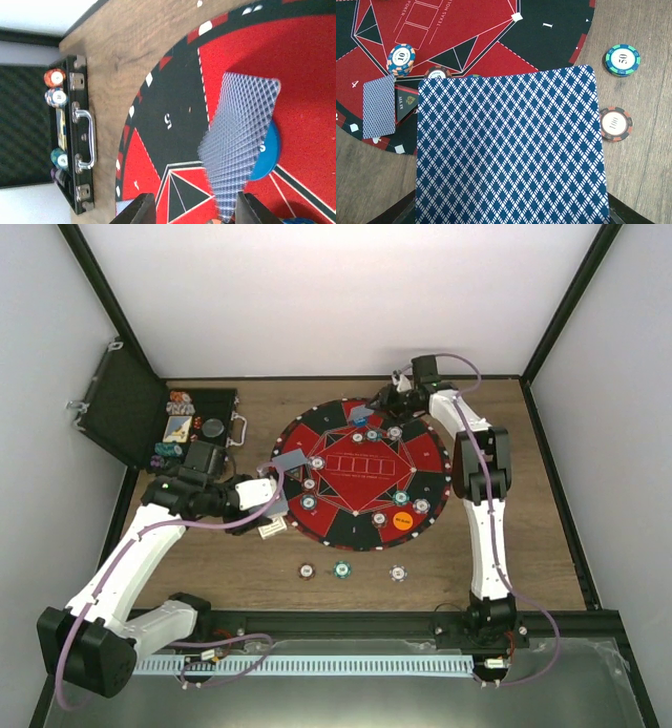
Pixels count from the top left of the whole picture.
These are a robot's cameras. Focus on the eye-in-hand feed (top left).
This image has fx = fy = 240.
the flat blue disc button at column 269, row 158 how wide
About 0.5 inches.
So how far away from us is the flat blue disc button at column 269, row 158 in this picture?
About 5.5 inches.
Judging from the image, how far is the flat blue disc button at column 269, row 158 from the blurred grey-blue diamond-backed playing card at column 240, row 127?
About 1.0 inches.
